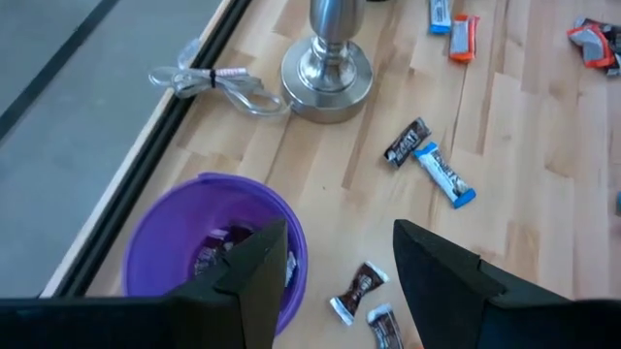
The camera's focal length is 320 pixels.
Measured from the camera, the purple basket at x=209, y=253 is 14 in away.
I need to move sideways to line up with the purple basket at x=209, y=253, and the move is 5 in to the left.
To line the gripper up with the purple basket at x=209, y=253 in its own frame, it must move 6 in down.
